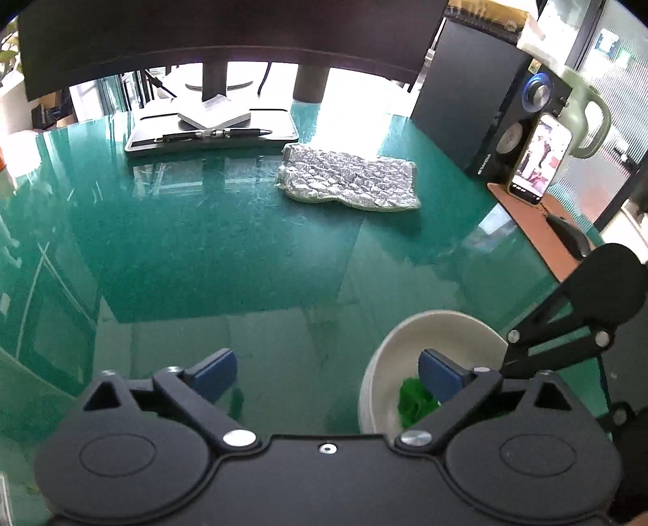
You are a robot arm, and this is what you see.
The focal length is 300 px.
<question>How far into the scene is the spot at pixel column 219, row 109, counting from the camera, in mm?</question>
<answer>354</answer>
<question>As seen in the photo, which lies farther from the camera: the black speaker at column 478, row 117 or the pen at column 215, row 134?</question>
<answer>black speaker</answer>
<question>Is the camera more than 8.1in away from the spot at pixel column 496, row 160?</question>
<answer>Yes</answer>
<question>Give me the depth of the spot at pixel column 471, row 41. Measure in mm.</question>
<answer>327</answer>
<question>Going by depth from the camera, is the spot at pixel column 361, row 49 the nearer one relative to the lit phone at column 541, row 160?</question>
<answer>Yes</answer>
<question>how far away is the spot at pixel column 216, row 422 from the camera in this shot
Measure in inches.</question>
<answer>2.6</answer>
